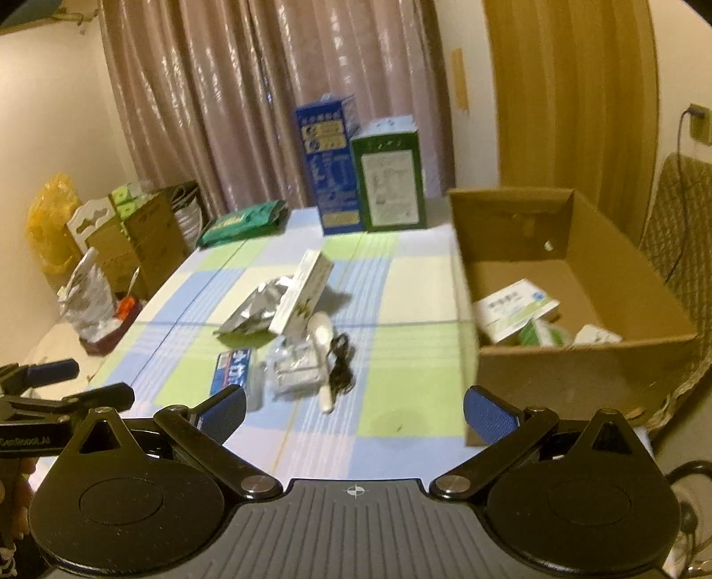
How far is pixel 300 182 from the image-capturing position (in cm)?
157.5

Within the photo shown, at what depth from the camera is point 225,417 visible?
4.13 inches

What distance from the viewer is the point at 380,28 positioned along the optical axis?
1.089 m

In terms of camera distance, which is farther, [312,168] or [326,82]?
[326,82]

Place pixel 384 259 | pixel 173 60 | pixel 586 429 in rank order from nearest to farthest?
1. pixel 586 429
2. pixel 384 259
3. pixel 173 60

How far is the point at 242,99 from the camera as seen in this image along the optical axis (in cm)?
133.2

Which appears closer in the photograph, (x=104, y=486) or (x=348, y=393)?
(x=104, y=486)

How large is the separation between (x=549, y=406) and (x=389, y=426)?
0.528 ft

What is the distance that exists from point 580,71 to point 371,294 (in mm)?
737

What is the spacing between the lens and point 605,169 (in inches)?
24.85

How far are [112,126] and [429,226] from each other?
208.0 cm

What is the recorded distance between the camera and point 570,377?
0.681ft

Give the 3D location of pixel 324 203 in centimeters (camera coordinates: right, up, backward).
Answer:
(-6.0, 21.4, -65.0)

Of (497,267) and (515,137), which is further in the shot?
(515,137)

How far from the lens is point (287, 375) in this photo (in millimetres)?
360

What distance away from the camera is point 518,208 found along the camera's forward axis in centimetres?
45.0

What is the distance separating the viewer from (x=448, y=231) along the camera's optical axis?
0.632m

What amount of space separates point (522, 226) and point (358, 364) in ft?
1.087

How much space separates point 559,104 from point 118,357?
1074mm

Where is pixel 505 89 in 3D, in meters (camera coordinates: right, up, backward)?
(0.340, 0.494, -0.575)

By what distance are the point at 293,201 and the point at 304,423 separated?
148.5 cm

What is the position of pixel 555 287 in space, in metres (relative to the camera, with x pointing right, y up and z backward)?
(0.307, 0.032, -0.443)

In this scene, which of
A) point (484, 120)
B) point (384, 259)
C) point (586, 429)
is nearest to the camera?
point (586, 429)
